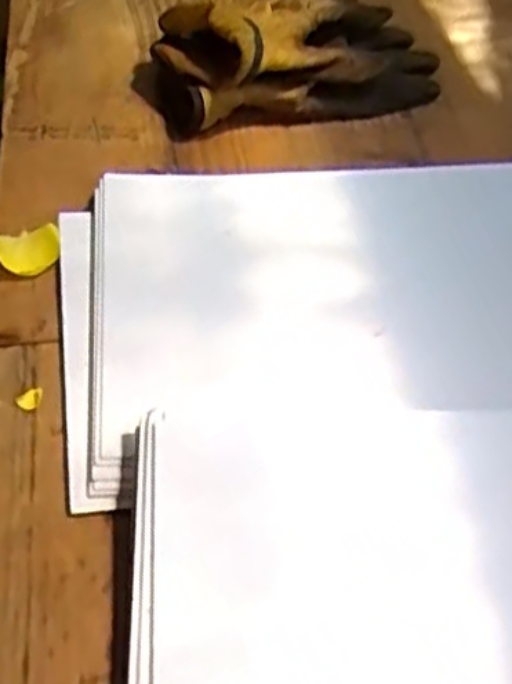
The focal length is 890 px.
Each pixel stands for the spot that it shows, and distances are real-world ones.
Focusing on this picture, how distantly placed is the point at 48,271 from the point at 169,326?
9.3 centimetres

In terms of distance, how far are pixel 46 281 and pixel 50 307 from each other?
1.9cm

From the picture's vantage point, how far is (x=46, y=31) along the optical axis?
0.692 m

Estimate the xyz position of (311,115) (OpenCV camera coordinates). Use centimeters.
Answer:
(3.9, -16.0, 62.6)

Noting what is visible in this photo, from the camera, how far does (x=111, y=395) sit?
1.522 ft

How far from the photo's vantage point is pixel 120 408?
1.502ft

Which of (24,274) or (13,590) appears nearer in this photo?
(13,590)

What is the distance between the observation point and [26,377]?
488 millimetres

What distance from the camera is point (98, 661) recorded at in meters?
0.392

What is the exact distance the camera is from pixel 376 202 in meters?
0.547

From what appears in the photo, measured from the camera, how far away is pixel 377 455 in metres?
0.431

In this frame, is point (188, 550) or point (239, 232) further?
point (239, 232)

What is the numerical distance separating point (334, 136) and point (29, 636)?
1.285 feet

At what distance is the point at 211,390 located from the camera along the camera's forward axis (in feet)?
1.522

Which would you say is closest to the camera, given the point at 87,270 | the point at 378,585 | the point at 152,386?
the point at 378,585

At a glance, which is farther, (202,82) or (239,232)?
(202,82)

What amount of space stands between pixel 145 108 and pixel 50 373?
9.35 inches

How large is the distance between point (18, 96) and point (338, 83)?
234 mm

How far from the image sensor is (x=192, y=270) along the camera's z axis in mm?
513

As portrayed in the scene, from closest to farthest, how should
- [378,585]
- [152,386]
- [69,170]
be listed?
[378,585] → [152,386] → [69,170]

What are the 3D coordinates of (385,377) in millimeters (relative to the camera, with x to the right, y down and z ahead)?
(67, 18, 462)

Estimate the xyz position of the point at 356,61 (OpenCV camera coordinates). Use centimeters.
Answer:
(6.9, -19.2, 60.7)
